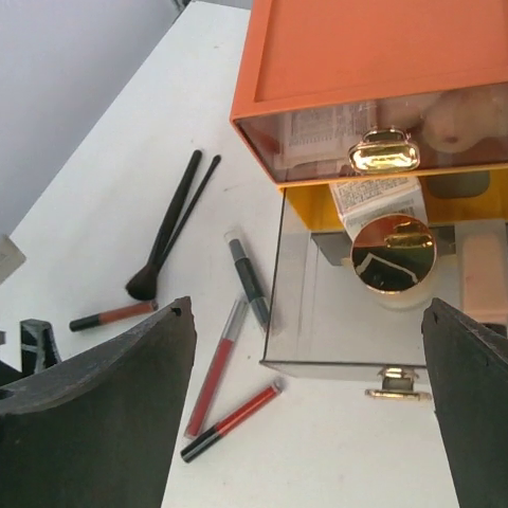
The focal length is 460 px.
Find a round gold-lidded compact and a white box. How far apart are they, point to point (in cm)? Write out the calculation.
Round gold-lidded compact: at (394, 255), depth ≈ 30.2 cm
White box: at (377, 195), depth ≈ 30.1 cm
Offset across the image ≈ 4.1 cm
Depth offset = 30.2 - 30.1 = 0.1 cm
Distance = √(offset across the image² + depth offset²) = √(4.1² + 0.1²) = 4.1 cm
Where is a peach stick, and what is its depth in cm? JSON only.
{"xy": [487, 277], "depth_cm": 28.6}
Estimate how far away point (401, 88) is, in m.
0.23
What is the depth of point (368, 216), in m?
0.31
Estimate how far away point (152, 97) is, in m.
0.63
